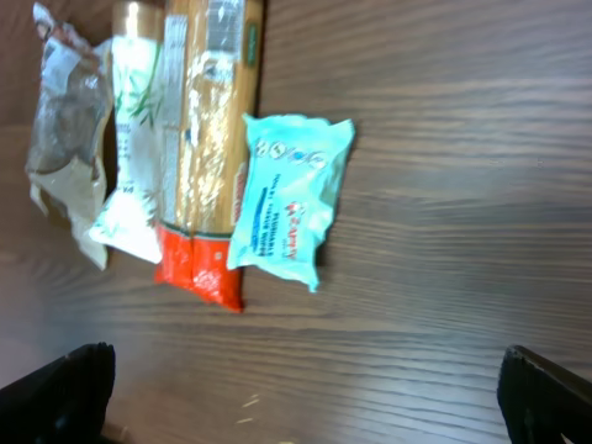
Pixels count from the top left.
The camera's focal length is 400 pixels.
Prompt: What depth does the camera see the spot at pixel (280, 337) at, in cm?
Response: I'd estimate 33.6 centimetres.

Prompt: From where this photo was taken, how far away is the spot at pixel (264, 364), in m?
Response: Depth: 0.349 metres.

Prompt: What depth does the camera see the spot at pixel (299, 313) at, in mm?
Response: That's 325 millimetres.

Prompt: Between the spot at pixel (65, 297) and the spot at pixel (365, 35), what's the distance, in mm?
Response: Around 444 millimetres, point to point.

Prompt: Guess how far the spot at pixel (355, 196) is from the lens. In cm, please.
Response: Approximately 28.8 centimetres.

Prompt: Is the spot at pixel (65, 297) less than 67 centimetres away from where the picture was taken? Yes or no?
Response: Yes.

